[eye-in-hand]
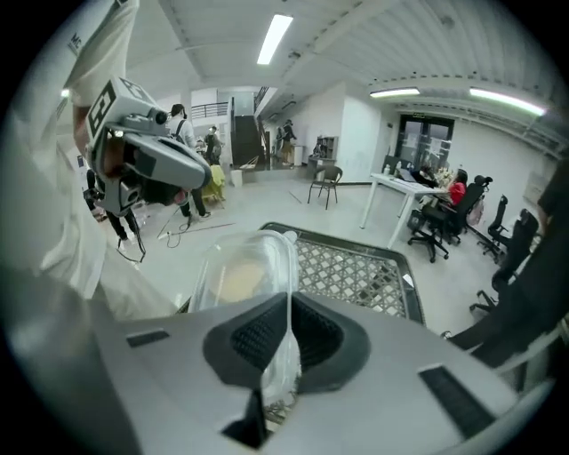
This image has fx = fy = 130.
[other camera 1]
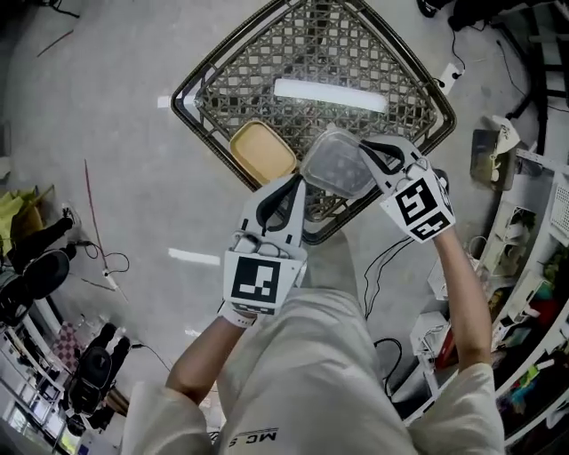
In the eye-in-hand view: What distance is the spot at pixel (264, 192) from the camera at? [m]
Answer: approx. 2.9 metres
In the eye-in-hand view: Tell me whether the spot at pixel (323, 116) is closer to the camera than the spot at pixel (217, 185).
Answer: nope
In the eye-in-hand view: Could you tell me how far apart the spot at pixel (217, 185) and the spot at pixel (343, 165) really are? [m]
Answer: approx. 3.2 metres
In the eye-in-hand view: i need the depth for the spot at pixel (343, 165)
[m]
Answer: approx. 3.4 metres
